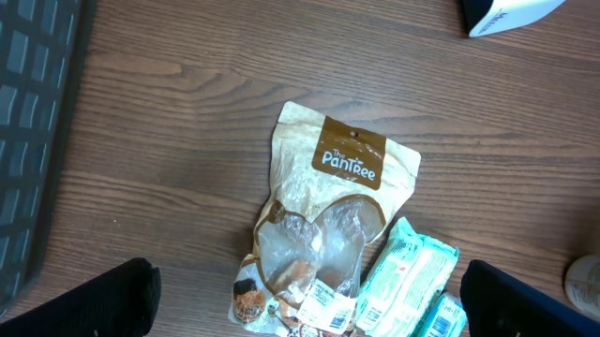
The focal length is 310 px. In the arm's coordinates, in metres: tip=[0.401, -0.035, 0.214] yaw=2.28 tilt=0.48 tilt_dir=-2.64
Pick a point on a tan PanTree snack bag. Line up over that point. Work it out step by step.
Tan PanTree snack bag: pixel (344, 171)
Going straight down, the gripper lands at: (278, 206)
Gap right in the picture ≈ 0.061 m
Gap up in the picture ≈ 0.033 m
Picture right, in the arm's axes = (cos(yaw), sin(yaw)) = (cos(2.28), sin(2.28)) = (-0.651, 0.759)
Picture up, in the arm's axes = (-sin(yaw), cos(yaw)) = (-0.759, -0.651)
Move = gap right × picture right + gap up × picture up = 0.061 × (-0.651, 0.759) + 0.033 × (-0.759, -0.651) = (-0.065, 0.025) m
Target = tip + move = (0.401, -0.035) + (-0.065, 0.025) = (0.336, -0.010) m
Distance to move = √((-0.065)² + 0.025²) = 0.070 m
Lined up before moving (within 0.02 m)? 0.070 ≥ 0.02, so no
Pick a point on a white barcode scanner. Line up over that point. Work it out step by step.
White barcode scanner: pixel (492, 15)
Going straight down, the gripper lands at: (278, 206)
Gap right in the picture ≈ 0.202 m
Gap up in the picture ≈ 0.184 m
Picture right, in the arm's axes = (cos(yaw), sin(yaw)) = (cos(2.28), sin(2.28)) = (-0.651, 0.759)
Picture up, in the arm's axes = (-sin(yaw), cos(yaw)) = (-0.759, -0.651)
Move = gap right × picture right + gap up × picture up = 0.202 × (-0.651, 0.759) + 0.184 × (-0.759, -0.651) = (-0.271, 0.034) m
Target = tip + move = (0.401, -0.035) + (-0.271, 0.034) = (0.130, -0.001) m
Distance to move = √((-0.271)² + 0.034²) = 0.273 m
Lined up before moving (within 0.02 m)? 0.273 ≥ 0.02, so no
